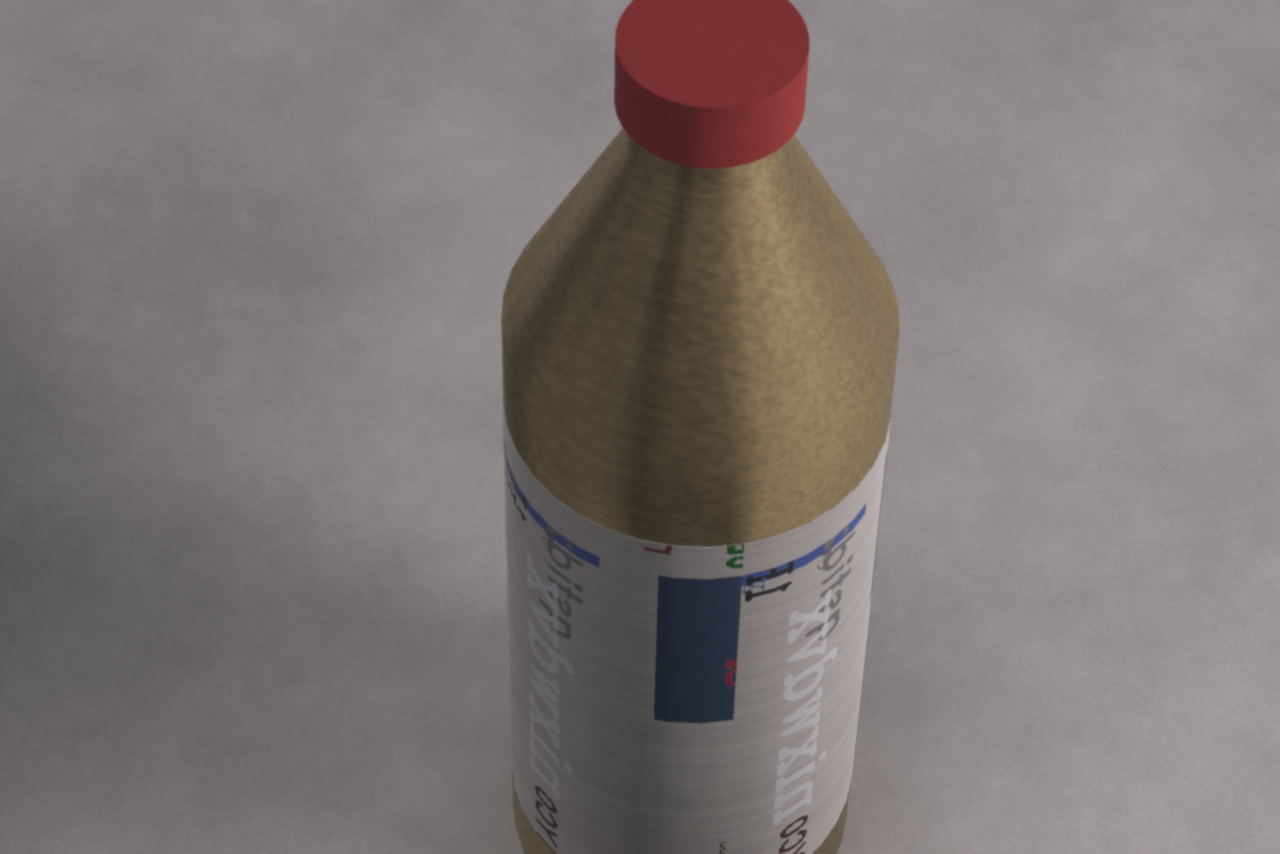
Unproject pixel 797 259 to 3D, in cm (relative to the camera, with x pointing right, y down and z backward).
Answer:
(2.5, -2.7, -54.3)

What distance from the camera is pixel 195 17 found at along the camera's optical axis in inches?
32.59

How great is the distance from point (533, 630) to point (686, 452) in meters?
0.073

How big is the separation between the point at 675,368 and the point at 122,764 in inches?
7.67

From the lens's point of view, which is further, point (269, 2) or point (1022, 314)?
point (269, 2)

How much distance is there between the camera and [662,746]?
61.1 centimetres

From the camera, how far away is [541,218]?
0.786 meters

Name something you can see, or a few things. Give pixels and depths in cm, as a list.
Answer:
- bottle (694, 461): 55.1 cm

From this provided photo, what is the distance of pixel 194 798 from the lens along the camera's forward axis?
2.234 feet

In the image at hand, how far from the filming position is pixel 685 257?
1.762 ft

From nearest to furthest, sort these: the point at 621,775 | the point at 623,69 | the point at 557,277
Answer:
the point at 623,69 → the point at 557,277 → the point at 621,775

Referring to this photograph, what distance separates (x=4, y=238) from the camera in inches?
30.68

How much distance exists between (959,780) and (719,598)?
127 mm

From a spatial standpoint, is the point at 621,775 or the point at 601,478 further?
the point at 621,775

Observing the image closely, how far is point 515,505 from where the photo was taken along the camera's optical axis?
0.592m

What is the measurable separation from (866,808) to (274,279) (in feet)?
0.627

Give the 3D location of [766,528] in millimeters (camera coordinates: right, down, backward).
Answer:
(21, 17, -566)

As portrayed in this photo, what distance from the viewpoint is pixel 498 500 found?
732 mm
